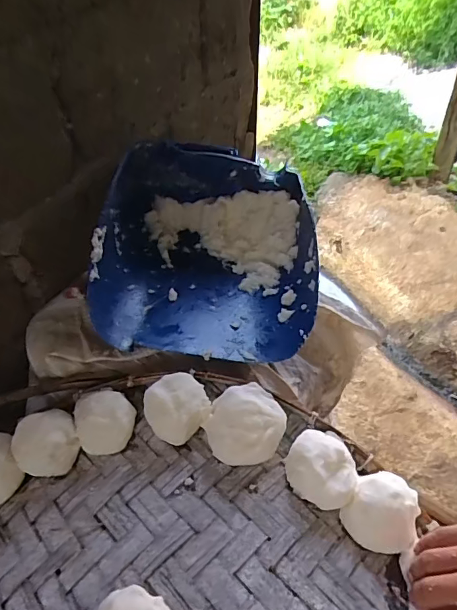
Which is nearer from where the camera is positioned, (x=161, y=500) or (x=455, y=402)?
(x=161, y=500)

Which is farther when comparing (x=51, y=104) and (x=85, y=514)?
(x=51, y=104)

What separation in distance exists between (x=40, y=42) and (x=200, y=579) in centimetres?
58.6

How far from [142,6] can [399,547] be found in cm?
72.0

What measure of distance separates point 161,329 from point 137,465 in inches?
6.67

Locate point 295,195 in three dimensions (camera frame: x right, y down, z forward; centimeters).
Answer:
(10.1, -16.5, 66.6)

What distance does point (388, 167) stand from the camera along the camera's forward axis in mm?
1785

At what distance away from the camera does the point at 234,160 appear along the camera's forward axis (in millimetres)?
669

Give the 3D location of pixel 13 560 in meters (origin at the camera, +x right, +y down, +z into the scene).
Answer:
(-0.222, 0.263, 0.456)

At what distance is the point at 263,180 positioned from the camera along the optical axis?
0.689 metres

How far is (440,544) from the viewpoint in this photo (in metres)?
0.391

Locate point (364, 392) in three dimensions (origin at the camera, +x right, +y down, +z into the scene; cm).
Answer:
(38.9, 24.7, 126.1)

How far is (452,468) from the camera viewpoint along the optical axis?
3.679ft

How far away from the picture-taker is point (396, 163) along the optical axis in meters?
1.760

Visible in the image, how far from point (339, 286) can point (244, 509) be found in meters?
1.273

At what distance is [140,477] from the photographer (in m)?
0.489

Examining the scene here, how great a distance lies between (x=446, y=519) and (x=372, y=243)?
45.21 inches

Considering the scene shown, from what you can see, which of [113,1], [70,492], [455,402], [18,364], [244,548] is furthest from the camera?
[455,402]

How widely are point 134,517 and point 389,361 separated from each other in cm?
115.9

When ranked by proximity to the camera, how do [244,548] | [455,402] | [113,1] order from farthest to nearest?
1. [455,402]
2. [113,1]
3. [244,548]

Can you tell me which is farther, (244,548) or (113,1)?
(113,1)

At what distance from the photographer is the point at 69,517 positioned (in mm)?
471

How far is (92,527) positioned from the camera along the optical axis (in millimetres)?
455
